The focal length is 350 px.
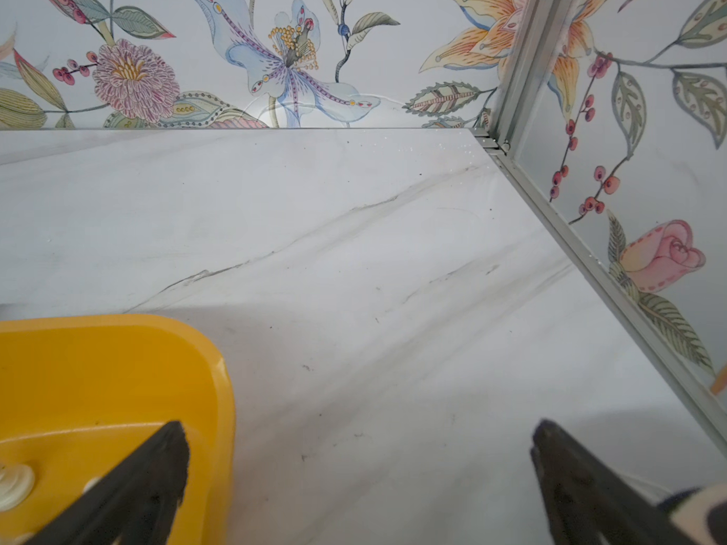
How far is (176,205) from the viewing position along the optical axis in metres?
0.296

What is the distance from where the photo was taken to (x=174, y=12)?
356 mm

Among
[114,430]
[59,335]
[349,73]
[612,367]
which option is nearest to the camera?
[59,335]

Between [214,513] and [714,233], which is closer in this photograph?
[214,513]

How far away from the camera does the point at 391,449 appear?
185 mm

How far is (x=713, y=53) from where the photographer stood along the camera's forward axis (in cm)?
24.5

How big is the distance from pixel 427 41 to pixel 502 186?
0.660ft

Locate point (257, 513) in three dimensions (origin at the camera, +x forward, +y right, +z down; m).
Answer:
(0.163, -0.047, 0.097)

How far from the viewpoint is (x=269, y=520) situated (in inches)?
6.37

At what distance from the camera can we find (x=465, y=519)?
0.554 feet

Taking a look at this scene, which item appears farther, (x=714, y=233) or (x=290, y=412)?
(x=714, y=233)

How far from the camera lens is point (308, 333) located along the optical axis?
225 millimetres

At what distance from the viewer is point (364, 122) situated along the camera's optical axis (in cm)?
46.6

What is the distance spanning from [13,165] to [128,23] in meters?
0.180

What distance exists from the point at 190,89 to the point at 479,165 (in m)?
0.353

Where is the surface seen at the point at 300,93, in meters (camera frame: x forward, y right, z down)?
(0.433, -0.081, -0.217)

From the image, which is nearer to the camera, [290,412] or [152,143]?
[290,412]

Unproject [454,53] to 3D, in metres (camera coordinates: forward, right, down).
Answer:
(0.422, 0.114, -0.259)

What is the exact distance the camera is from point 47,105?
39.0 centimetres

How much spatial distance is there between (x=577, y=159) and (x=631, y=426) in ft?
0.896

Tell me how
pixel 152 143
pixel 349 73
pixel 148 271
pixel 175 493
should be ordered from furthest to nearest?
pixel 349 73 > pixel 152 143 > pixel 148 271 > pixel 175 493

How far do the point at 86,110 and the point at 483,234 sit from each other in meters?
0.469

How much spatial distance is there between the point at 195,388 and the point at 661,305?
1.172ft
